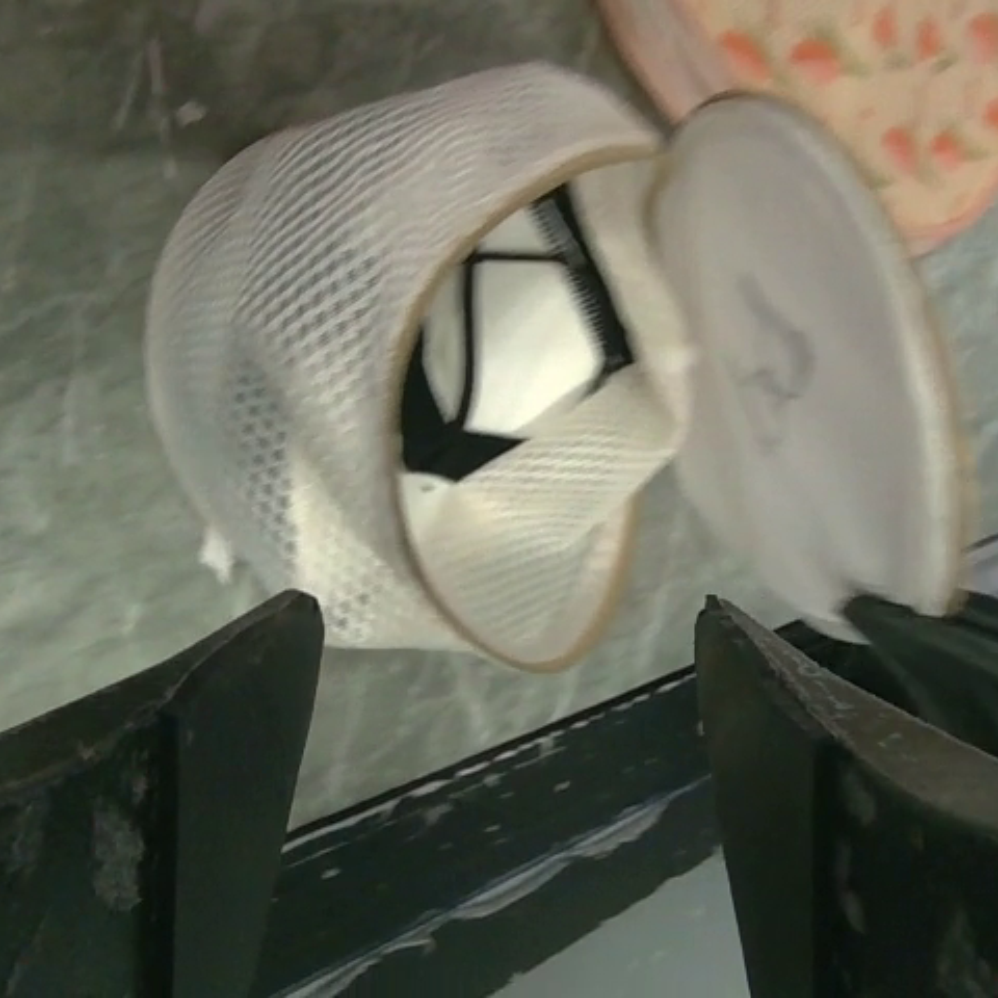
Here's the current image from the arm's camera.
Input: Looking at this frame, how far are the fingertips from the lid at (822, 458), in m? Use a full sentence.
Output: Measured at the fingertips, my distance to the lid at (822, 458) is 0.129 m.
